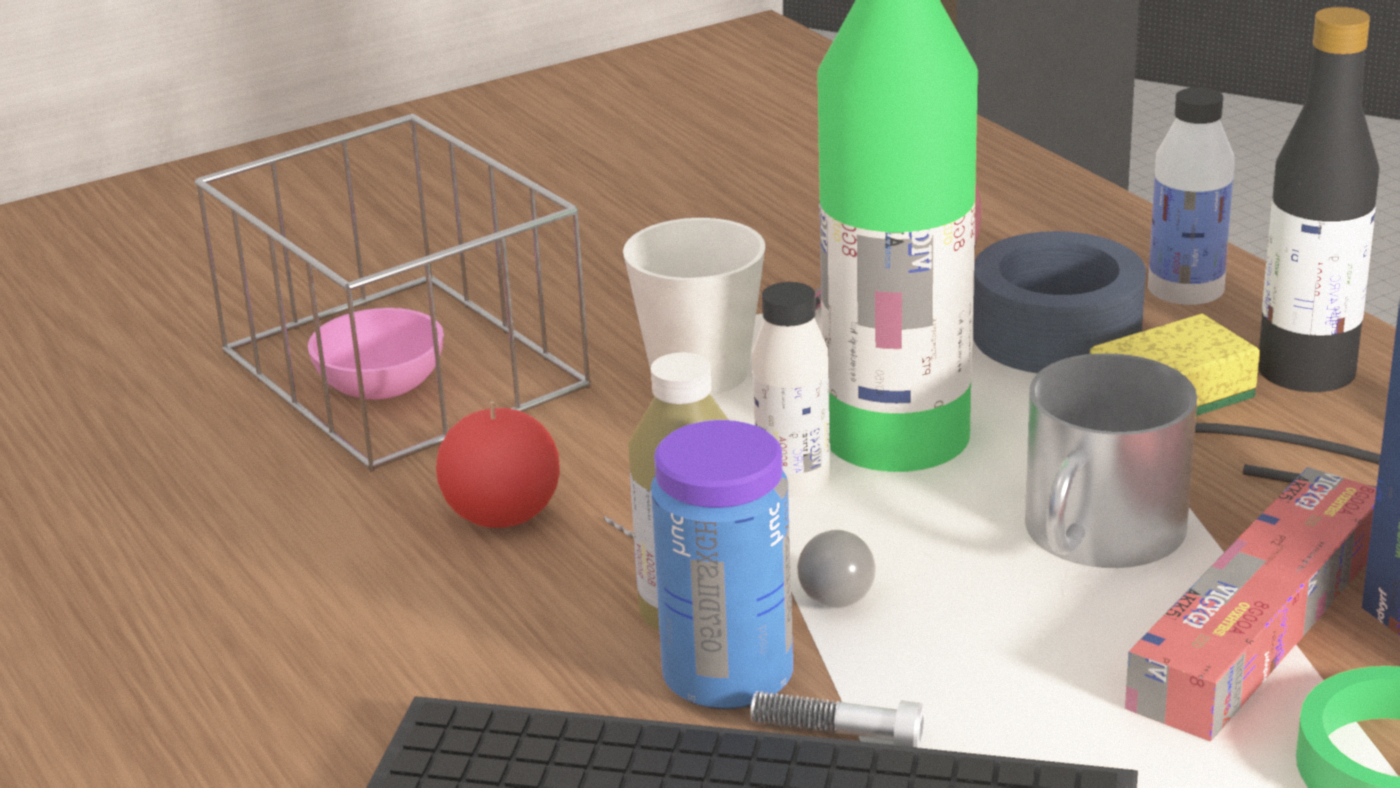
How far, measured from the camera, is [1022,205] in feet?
5.424

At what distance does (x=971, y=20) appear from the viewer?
9.383 ft

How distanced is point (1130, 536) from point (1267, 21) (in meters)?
2.614

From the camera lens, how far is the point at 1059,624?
1.202m

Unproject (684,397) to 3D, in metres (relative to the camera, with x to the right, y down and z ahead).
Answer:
(-0.008, 0.002, 1.151)

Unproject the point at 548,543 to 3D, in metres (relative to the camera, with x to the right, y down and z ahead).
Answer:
(-0.085, 0.084, 1.290)

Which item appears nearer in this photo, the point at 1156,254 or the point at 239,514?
the point at 239,514

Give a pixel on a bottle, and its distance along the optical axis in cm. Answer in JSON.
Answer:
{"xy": [1322, 220], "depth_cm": 134.6}

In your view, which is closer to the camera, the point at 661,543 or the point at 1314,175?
the point at 661,543

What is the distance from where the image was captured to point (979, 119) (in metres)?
1.794

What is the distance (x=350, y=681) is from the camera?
1184mm

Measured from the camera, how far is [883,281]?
1.281 meters

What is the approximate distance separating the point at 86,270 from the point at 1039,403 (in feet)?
2.368

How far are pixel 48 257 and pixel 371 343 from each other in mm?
310

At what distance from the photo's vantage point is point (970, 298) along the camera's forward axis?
1.316m

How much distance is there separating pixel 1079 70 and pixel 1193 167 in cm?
154.9

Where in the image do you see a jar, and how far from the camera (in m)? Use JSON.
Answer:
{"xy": [722, 563], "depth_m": 1.100}

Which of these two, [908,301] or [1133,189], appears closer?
[908,301]

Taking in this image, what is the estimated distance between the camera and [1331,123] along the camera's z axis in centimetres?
132.9
